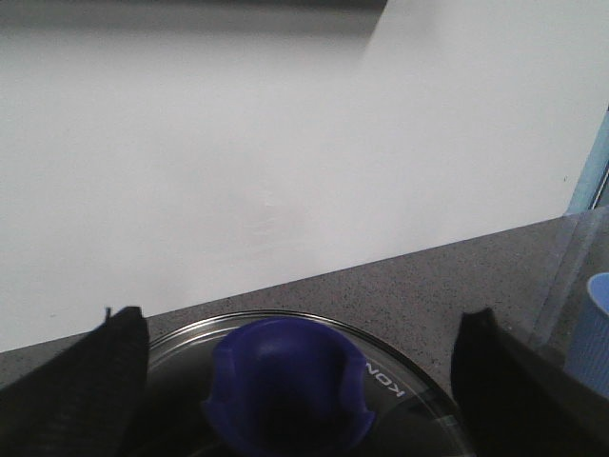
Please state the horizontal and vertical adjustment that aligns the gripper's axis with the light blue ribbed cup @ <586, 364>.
218 mm right, 165 mm down
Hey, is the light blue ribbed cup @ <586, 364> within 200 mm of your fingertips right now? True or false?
false
